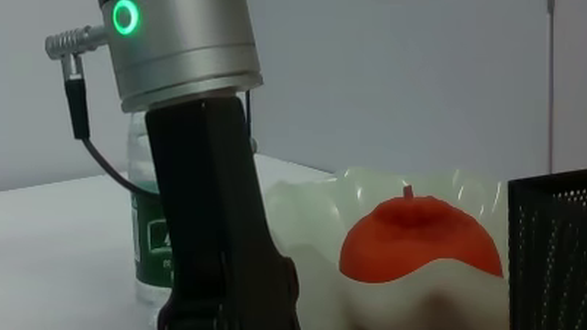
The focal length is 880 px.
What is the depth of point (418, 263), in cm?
46.7
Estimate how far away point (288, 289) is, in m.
0.328
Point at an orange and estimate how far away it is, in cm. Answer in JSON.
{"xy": [422, 238], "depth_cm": 48.3}
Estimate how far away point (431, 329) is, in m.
0.471
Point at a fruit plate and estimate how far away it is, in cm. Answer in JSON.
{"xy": [386, 310], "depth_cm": 45.1}
